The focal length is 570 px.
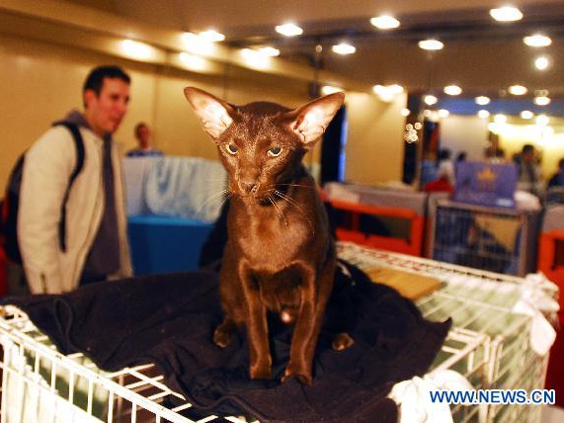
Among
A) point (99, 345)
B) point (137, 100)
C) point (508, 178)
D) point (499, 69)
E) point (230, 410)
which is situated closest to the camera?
point (230, 410)

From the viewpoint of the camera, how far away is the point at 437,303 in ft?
3.47

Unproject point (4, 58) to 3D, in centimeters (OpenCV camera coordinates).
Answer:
(-119, -66, 245)

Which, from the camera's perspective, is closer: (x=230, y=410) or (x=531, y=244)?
(x=230, y=410)

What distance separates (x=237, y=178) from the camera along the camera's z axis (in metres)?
0.64

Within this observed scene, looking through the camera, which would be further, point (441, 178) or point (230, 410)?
point (441, 178)

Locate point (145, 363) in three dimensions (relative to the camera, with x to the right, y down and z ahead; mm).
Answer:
(-169, 188, 706)

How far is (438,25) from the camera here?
8.58 feet

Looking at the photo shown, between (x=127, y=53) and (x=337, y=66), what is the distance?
3.73 ft

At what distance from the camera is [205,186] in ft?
9.92

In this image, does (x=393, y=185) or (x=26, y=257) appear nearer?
(x=26, y=257)

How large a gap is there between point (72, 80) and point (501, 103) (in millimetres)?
2035

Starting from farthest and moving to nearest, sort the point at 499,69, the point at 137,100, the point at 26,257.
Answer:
the point at 137,100, the point at 499,69, the point at 26,257

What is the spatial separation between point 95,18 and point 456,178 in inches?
70.3

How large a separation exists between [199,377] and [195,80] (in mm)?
2956

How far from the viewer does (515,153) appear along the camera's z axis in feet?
8.59

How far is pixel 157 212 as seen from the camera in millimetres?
2983

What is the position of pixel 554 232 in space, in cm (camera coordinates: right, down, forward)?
(100, 8, 208)

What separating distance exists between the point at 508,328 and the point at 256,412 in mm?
488

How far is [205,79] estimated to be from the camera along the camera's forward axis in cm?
344

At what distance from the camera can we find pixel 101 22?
8.75ft

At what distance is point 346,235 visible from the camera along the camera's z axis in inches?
101

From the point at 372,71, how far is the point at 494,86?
0.63 m
